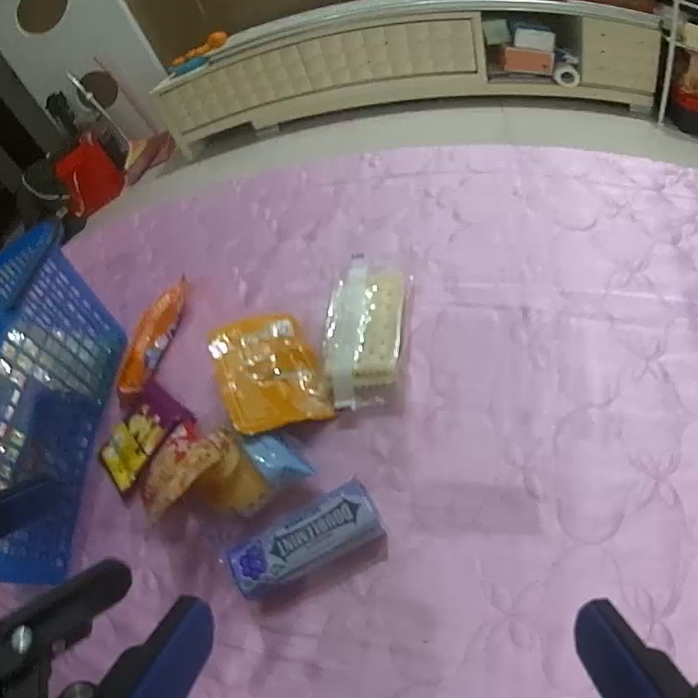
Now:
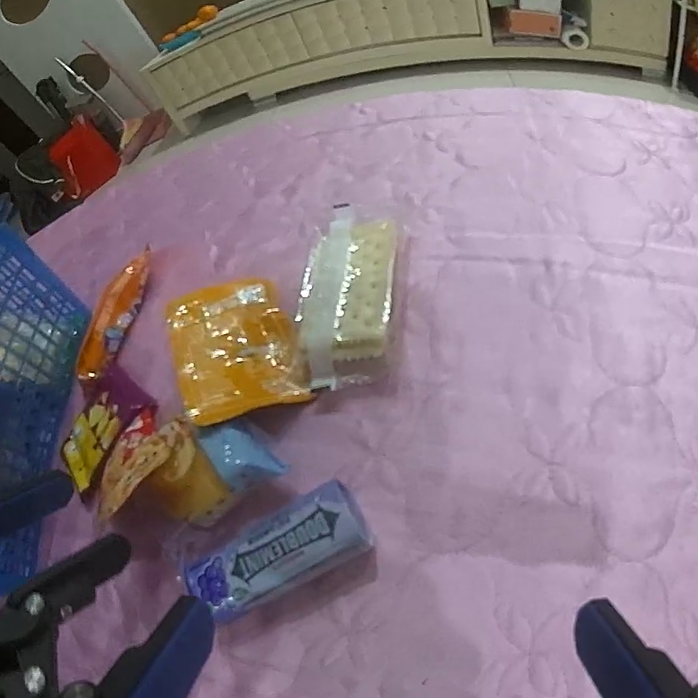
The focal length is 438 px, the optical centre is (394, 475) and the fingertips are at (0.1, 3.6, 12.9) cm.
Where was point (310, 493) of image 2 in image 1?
[335, 490]
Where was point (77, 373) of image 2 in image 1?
[118, 386]
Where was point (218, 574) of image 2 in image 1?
[258, 554]
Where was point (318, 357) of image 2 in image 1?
[341, 383]
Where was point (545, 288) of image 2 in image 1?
[522, 331]
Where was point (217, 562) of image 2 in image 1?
[258, 544]
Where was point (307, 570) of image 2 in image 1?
[333, 549]
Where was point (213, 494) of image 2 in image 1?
[254, 490]
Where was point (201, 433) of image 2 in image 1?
[245, 440]
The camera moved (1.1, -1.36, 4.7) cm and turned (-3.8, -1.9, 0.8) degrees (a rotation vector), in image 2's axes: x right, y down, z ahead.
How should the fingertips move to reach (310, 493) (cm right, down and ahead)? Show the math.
Match in image 1: (335, 490)
Lens distortion: small
Without the rotation = (335, 490) rotated by (3.8, 1.9, -0.8) degrees = (350, 462)
Disparity in x = 350 - 310 = 40 px
Pixels from centre = 350 - 394 = -44 px
Depth = (focal length * move right - pixels from centre * move ahead) / disparity = (438 * 1.1 - (-44) * 4.7) / 40 = (481.8 - (-206.8)) / 40 = 688.6 / 40 = 17.2 cm
Right of the camera = (x - centre x) * depth / focal length = (310 - 394) * 17.2 / 438 = -3.3 cm
Down from the camera = (y - centre y) * depth / focal length = (493 - 475) * 17.2 / 438 = 0.7 cm
Offset = (right, down, depth) - fingertips = (-3.3, 0.7, 17.2) - (0.1, 3.6, 12.9) = (-3.4, -2.9, 4.3) cm
Between the fingers? no
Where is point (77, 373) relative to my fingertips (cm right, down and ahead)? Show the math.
Match in image 1: (118, 386)
Lens distortion: too large to triangulate
Depth: about 21.7 cm
Right of the camera: about -19.9 cm
Down from the camera: about -6.4 cm
Offset = (right, down, depth) - fingertips = (-19.9, -6.4, 21.7) - (0.1, 3.6, 12.9) = (-20.0, -10.0, 8.8) cm
Between the fingers? no
